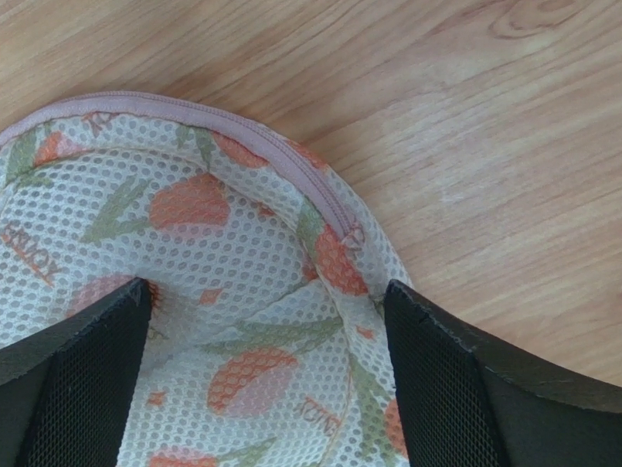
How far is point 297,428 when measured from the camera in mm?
161

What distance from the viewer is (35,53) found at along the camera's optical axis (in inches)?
5.66

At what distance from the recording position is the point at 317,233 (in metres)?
0.139

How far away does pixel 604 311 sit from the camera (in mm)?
177

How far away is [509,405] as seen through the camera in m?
0.074

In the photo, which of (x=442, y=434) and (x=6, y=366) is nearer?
(x=6, y=366)

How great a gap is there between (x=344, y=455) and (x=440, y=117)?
0.110m

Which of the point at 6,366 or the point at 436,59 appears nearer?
the point at 6,366

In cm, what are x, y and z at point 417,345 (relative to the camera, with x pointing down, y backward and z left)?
(2.6, -11.7, -2.4)

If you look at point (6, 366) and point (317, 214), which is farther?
point (317, 214)

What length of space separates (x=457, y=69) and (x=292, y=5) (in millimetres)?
52

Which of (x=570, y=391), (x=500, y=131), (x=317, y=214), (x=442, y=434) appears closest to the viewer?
(x=570, y=391)

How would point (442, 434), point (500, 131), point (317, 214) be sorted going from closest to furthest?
point (442, 434) → point (317, 214) → point (500, 131)

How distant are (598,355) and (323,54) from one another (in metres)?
0.139

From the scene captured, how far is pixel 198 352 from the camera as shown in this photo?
0.155 metres

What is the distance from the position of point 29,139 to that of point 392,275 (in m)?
0.110

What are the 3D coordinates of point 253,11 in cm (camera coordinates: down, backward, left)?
(-6.4, -14.3, 1.7)

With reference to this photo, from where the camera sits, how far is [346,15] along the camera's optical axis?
0.475ft

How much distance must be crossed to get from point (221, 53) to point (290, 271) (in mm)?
68

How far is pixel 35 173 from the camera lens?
5.37 inches

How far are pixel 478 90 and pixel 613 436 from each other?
11.9cm

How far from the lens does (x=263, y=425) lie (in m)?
0.160

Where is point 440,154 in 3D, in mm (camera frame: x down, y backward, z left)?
(-24, -158, -40)
